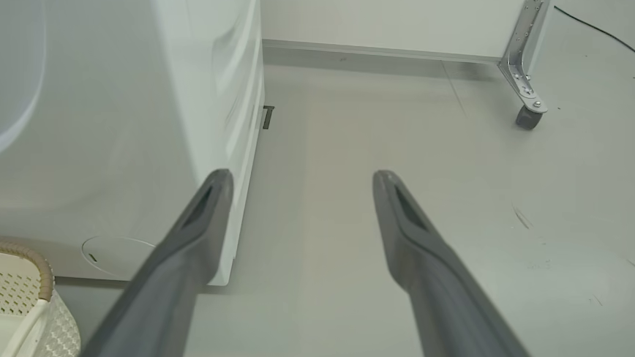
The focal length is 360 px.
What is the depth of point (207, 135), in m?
0.330
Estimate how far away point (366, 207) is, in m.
0.597
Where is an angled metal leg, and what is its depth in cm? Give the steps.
Pixel: (510, 64)
Edge pixels: (521, 11), (524, 127)
Span in the image = √((524 − 521)² + (127 − 11)²) = 116 px
Real span ≈ 24.3 cm
Distance = focal length × real span / span in the image = 360 × 24.3 / 116 = 75.4 cm
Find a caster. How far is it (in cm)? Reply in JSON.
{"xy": [527, 119], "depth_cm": 73.9}
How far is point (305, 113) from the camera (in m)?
0.784
